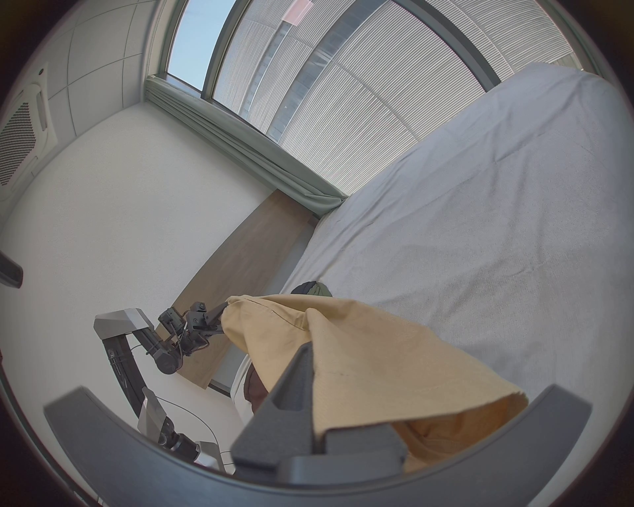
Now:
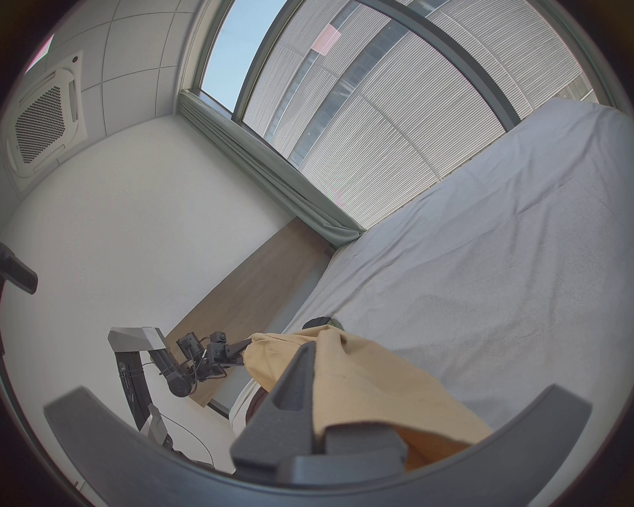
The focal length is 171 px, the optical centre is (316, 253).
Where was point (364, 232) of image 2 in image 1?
[346, 198]
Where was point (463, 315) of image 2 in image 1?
[445, 260]
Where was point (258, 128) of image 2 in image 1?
[232, 105]
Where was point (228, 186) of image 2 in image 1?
[204, 165]
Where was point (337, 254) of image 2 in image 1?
[321, 223]
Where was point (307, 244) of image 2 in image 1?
[289, 215]
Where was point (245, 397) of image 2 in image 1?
[242, 373]
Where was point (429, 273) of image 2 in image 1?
[409, 225]
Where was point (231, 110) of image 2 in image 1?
[200, 88]
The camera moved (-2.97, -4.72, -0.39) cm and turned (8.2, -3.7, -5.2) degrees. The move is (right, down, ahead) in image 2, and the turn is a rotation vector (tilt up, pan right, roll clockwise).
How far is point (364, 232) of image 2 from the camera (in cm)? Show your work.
Same point in image 1: (346, 198)
Lens distortion: small
With the camera's turn undone = (346, 198) rotated by (-8.2, 3.7, 5.2) degrees = (360, 227)
Parallax in y = 227 - 232 = -5 px, too small to triangulate
Depth ~ 135.9 cm
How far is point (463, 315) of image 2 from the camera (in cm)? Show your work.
Same point in image 1: (445, 260)
Lens distortion: too large to triangulate
Depth ~ 26.1 cm
